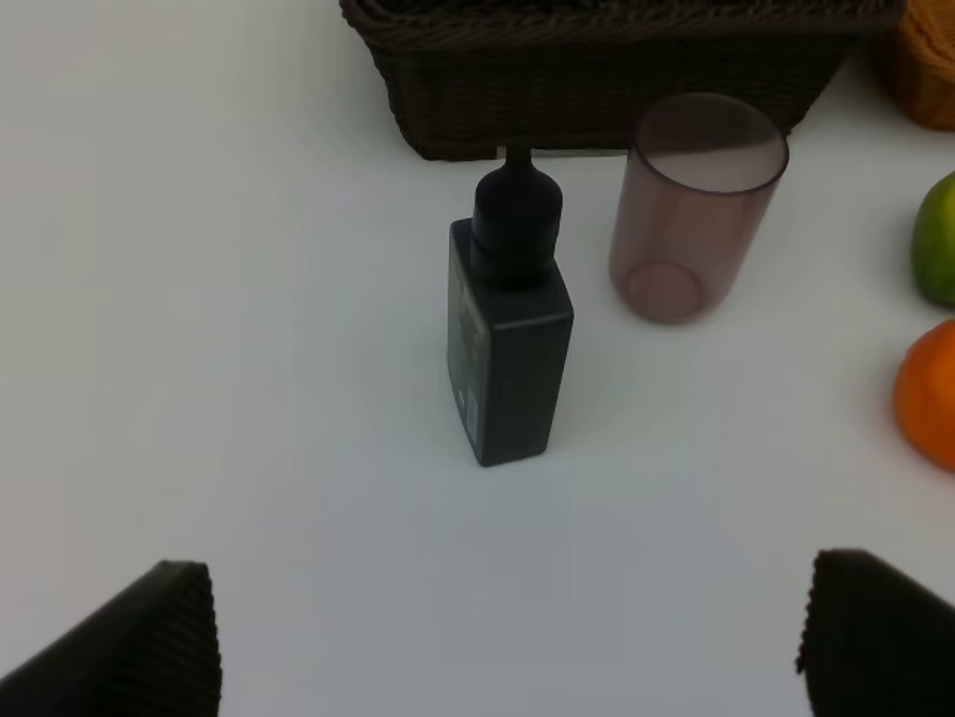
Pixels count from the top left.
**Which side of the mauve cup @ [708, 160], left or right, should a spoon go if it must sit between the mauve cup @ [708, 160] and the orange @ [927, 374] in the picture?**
Right.

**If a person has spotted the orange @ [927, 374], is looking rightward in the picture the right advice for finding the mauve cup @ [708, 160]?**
No.

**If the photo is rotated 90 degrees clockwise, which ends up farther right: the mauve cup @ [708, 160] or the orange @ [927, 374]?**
The mauve cup.

